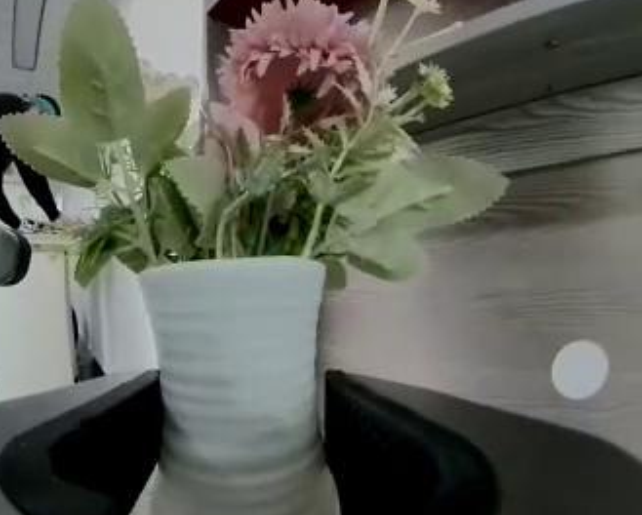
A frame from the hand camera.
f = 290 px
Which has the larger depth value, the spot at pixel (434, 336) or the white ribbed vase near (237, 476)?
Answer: Looks like the spot at pixel (434, 336).
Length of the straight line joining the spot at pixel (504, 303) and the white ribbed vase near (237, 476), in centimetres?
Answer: approx 25.4 centimetres
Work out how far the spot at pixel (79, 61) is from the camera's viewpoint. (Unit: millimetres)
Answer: 56 millimetres, roughly.
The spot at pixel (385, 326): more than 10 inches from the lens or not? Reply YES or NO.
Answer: YES
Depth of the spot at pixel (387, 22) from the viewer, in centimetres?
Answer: The spot at pixel (387, 22) sits about 30.5 centimetres away.
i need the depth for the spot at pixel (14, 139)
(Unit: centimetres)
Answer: Estimated at 5.6 centimetres.
